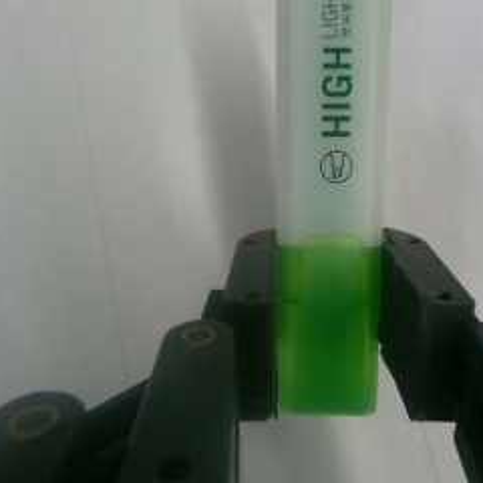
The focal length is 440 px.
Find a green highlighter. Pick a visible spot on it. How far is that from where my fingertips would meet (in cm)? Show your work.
Where the fingertips would meet: pixel (323, 266), depth ≈ 11.2 cm
Green highlighter: pixel (333, 31), depth ≈ 7.7 cm
Forward = object depth − fingertip depth = 7.7 − 11.2 = -3.5 cm
Right of the fingertips ≈ -0.1 cm
Down from the fingertips ≈ -4.4 cm
Total distance = √(forward² + right² + down²) = √((-3.5)² + (-0.1)² + (-4.4)²) = 5.6 cm
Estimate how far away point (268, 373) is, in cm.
7.3
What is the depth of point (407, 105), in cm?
17.3
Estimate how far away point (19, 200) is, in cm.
15.3
